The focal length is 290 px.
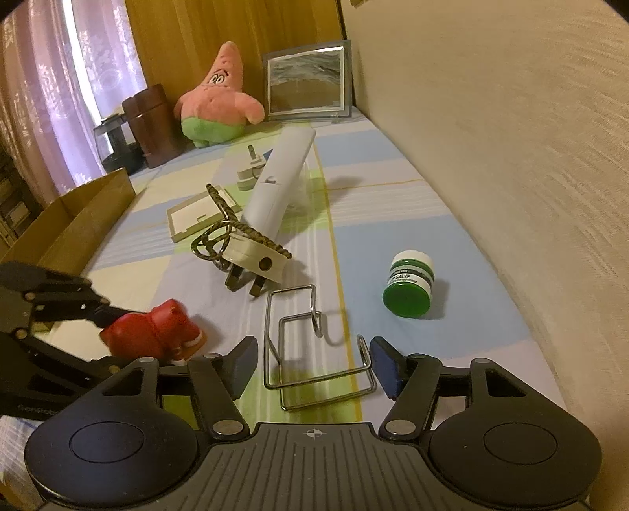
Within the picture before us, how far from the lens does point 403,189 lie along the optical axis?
0.988 feet

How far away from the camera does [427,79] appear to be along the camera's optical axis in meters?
0.234

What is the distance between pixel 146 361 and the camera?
0.081 meters

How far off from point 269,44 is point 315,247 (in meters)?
0.574

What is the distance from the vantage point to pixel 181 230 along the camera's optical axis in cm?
32.4

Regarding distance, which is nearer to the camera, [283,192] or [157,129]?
[283,192]

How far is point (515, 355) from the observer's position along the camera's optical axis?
5.62 inches

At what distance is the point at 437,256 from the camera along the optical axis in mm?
219

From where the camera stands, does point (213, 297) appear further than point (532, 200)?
Yes

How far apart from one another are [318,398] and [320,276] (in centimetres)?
9.8

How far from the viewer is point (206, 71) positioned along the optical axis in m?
0.545

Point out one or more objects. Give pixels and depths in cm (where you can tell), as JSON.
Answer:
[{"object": "cardboard box", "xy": [70, 220]}, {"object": "bent wire rack", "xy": [314, 353]}, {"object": "flat white plate", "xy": [196, 216], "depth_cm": 34.2}, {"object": "white tube", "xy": [283, 177], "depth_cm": 26.7}, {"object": "pink plush", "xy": [216, 102], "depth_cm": 50.1}, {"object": "green salve jar", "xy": [409, 289], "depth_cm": 16.8}]

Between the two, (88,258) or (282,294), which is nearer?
(282,294)

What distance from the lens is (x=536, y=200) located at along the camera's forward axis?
134mm

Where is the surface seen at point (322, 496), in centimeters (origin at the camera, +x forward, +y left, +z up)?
(3.9, -0.2, -3.8)

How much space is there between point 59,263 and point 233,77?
1.638 ft

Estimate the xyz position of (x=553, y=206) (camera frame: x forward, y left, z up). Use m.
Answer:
(0.119, -0.133, 0.036)

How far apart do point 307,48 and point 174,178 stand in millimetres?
381
